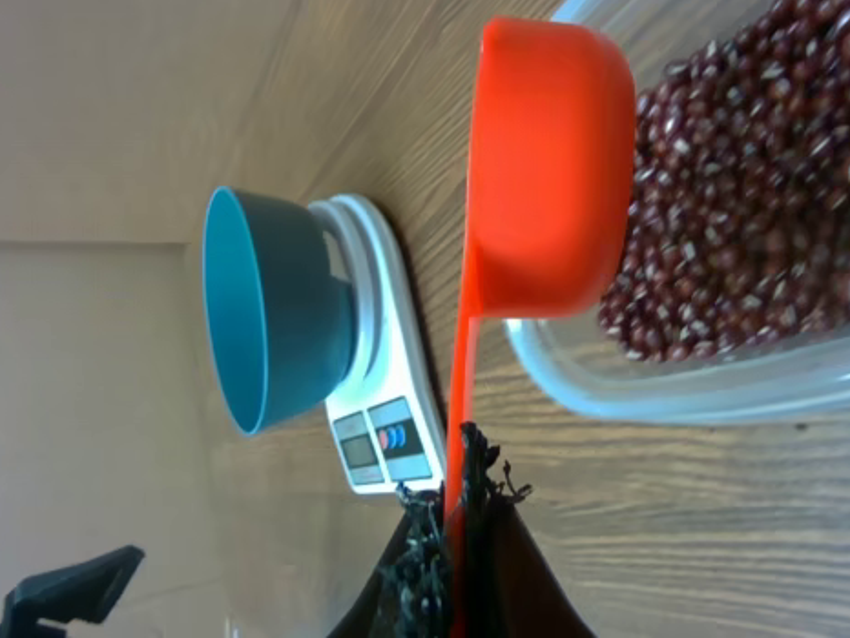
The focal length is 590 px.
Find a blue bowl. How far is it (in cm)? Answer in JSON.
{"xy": [278, 307], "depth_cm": 33.4}
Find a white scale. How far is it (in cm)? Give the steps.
Location: (380, 403)
Endpoints: (331, 199), (400, 482)
Size in pixels = sqrt((400 - 331)^2 + (482 - 199)^2) = 291 px
Real size: about 20.1 cm
Distance = focal length * real size / size in pixels = 590 * 20.1 / 291 = 40.8 cm
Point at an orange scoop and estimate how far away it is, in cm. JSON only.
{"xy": [549, 172], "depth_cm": 10.0}
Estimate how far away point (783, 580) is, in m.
0.20
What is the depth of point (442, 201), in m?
0.36
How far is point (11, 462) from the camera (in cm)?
93.2
